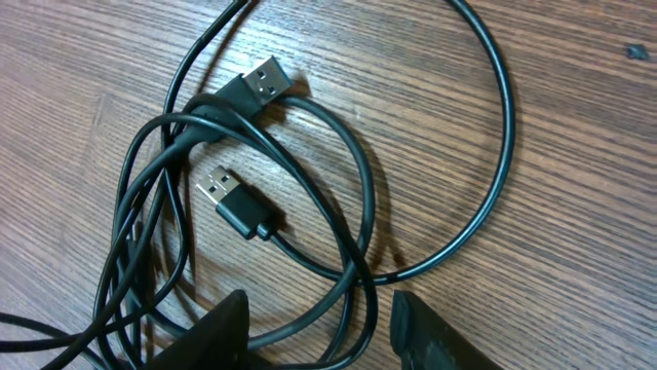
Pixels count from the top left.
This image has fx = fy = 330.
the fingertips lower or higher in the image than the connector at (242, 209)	Lower
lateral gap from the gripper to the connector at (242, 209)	Left: 3 centimeters
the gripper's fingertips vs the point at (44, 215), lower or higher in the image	Lower
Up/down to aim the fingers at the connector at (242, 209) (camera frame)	Up
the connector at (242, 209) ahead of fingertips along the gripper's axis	3 centimeters
